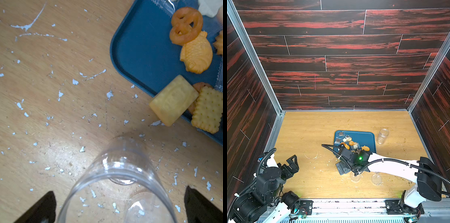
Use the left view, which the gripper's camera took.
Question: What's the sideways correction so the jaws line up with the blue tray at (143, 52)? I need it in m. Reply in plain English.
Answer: Centering the tool tip on the blue tray at (143, 52) calls for a sideways translation of 0.030 m right.

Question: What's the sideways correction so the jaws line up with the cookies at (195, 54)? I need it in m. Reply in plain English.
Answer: Centering the tool tip on the cookies at (195, 54) calls for a sideways translation of 0.091 m right.

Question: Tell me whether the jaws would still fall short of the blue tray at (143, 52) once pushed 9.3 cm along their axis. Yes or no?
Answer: Yes.

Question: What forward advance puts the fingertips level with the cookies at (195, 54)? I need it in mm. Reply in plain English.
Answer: Counting only the direction the gripper points, the cookies at (195, 54) is ahead of the jaw tips by 119 mm.

